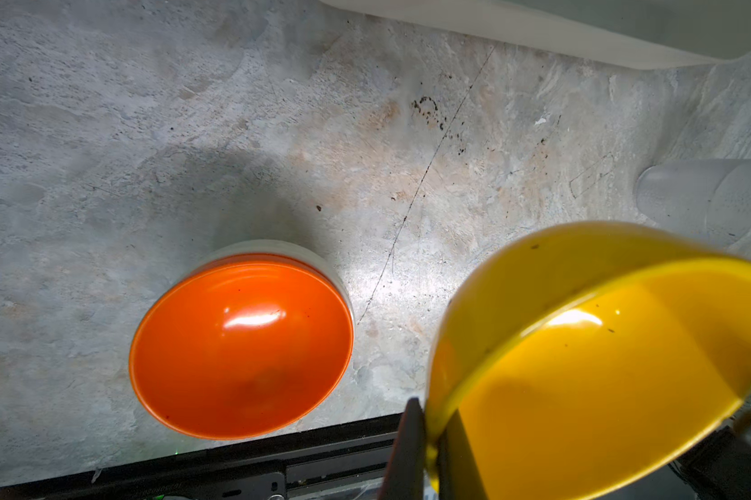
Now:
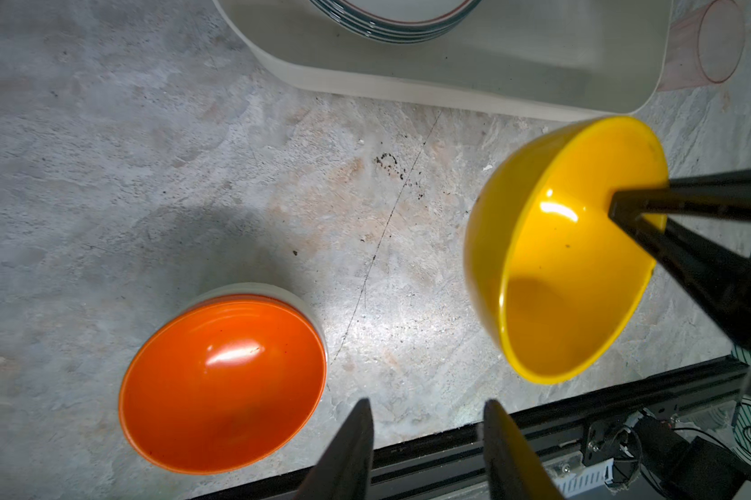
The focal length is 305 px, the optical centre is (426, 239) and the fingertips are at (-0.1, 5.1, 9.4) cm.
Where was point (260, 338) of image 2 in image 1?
[281, 302]
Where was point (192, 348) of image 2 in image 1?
[209, 308]
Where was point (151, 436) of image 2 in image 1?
[164, 397]
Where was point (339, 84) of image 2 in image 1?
out of view
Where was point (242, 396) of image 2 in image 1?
[262, 360]
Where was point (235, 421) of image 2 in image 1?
[255, 386]
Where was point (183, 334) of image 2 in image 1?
[199, 292]
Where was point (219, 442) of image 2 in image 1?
[236, 406]
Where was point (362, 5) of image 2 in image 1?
out of view
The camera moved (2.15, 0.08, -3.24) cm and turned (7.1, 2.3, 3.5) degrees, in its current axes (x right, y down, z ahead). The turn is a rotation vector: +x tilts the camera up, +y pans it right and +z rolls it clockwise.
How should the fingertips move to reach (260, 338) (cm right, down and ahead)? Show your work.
Match in image 1: (281, 302)
Lens distortion: small, but non-square pixels can throw off triangulation
Depth ≈ 21.9 cm
Right of the camera ≈ -11.9 cm
Down from the camera ≈ 6.7 cm
From the fingertips = (right, down, depth) - fingertips = (-11.9, 6.7, 21.9) - (-0.1, 5.1, 9.4) = (-11.8, 1.6, 12.5) cm
Between the fingers? no
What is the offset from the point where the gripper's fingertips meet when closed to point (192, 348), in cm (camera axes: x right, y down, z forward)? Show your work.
Match in image 1: (209, 308)
Lens distortion: small, but non-square pixels can throw off triangulation
Depth ≈ 20.0 cm
Right of the camera ≈ -15.4 cm
Down from the camera ≈ 6.7 cm
From the fingertips = (right, down, depth) - fingertips = (-15.4, 6.7, 20.0) - (-0.1, 5.1, 9.4) = (-15.3, 1.6, 10.6) cm
Between the fingers? no
